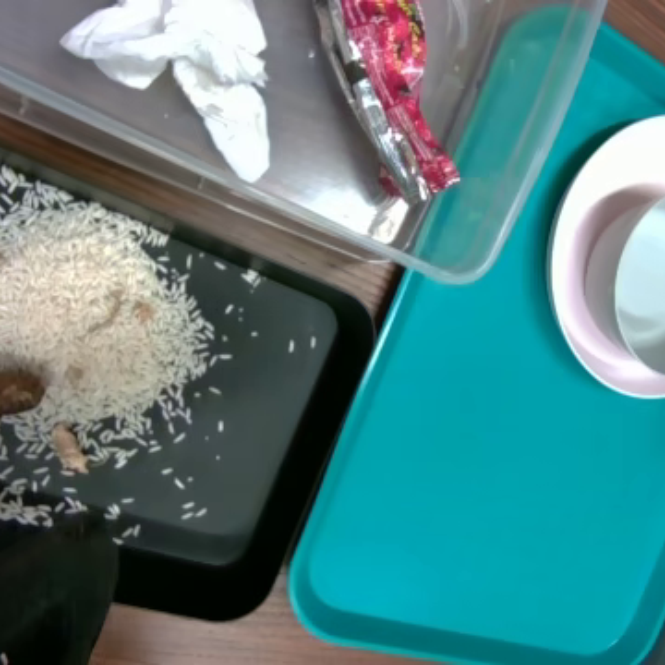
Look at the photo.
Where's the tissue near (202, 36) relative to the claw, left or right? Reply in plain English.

From what I can see, left.

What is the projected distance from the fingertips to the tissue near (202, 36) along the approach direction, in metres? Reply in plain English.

Roughly 0.218 metres ahead of the tips.

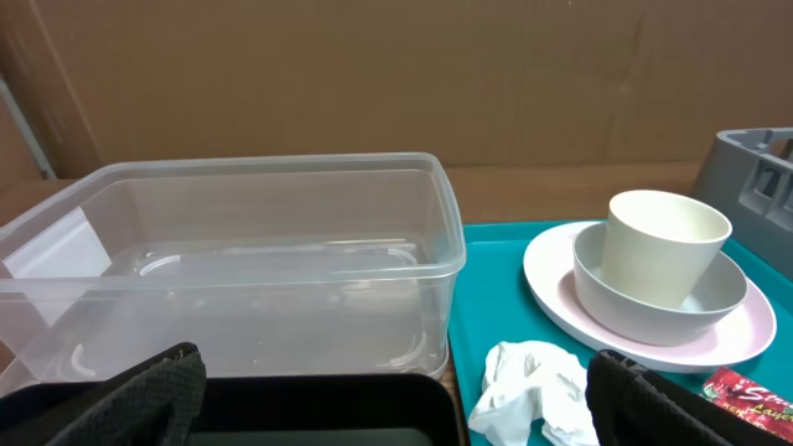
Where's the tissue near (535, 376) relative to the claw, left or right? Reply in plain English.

From what I can see, right.

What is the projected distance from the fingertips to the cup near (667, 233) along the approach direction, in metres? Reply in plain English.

Roughly 0.189 metres ahead of the tips.

